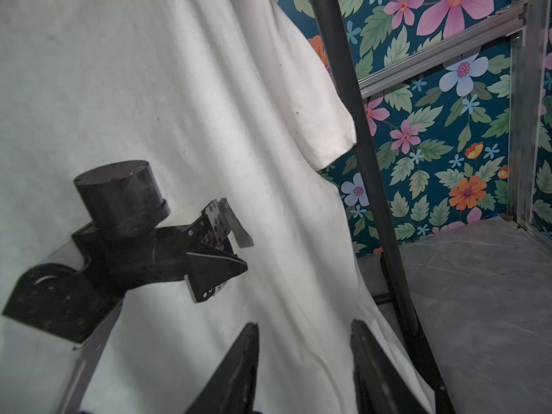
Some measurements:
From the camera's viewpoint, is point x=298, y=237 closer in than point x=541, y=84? yes
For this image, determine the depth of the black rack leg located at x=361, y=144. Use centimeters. 24.1
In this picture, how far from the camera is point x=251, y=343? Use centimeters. 9.3
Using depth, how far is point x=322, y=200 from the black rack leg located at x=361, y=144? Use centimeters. 7.1
